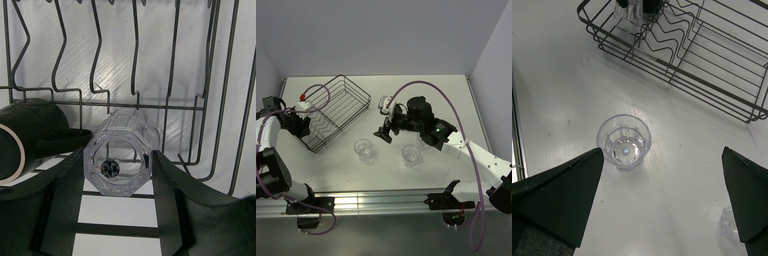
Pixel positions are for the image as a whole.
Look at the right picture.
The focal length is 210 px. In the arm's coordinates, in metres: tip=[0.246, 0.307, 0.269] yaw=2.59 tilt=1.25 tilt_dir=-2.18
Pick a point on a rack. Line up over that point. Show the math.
Rack: at (708, 59)
Where the gripper would land: (644, 186)
Gap right in the image ≈ 0.140 m
Gap up in the image ≈ 0.301 m
Image right, in the arm's axes = (cos(yaw), sin(yaw)) = (cos(2.59), sin(2.59)) = (-0.852, 0.524)
Image up, in the arm's axes = (-sin(yaw), cos(yaw)) = (-0.524, -0.852)
Move = gap right * image right + gap up * image up = 0.140 * (-0.852, 0.524) + 0.301 * (-0.524, -0.852) = (-0.277, -0.183) m
Target = tip + move = (0.246, 0.307) + (-0.277, -0.183) = (-0.031, 0.124) m
Distance to move = sqrt((-0.277)^2 + (-0.183)^2) = 0.332 m
Lined up before the move (within 0.02 m)? 0.332 >= 0.02, so no
